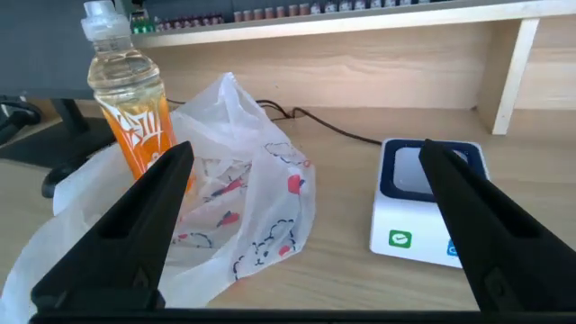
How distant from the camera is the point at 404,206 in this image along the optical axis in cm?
23.6

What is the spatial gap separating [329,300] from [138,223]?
194 millimetres

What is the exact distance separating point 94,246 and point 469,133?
494 millimetres

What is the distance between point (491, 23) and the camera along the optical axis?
436 millimetres

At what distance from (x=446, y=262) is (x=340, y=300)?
93mm

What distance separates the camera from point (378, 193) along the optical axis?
251mm

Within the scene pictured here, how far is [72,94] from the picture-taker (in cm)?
47.9

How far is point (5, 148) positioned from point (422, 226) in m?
0.743

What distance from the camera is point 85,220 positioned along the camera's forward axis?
0.279 metres

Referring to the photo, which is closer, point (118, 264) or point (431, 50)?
point (118, 264)

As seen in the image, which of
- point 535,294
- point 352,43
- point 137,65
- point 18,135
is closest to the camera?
point 535,294

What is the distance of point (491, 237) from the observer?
0.078 meters

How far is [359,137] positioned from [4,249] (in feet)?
1.548

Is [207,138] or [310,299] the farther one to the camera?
[207,138]

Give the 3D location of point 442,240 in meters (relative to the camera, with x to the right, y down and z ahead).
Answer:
(0.123, 0.064, 0.233)

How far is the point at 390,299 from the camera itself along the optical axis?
22.7 cm

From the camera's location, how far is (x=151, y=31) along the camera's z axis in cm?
56.9

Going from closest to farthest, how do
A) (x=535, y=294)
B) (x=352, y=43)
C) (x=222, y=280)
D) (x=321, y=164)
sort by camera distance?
1. (x=535, y=294)
2. (x=222, y=280)
3. (x=321, y=164)
4. (x=352, y=43)

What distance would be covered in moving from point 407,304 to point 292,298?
0.290ft

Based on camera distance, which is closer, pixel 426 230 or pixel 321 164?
pixel 426 230

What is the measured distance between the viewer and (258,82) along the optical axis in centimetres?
61.3

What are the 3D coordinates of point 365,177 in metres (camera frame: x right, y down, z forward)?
(0.098, 0.021, 0.369)

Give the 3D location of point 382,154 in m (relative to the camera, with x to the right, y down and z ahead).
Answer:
(0.095, -0.006, 0.294)
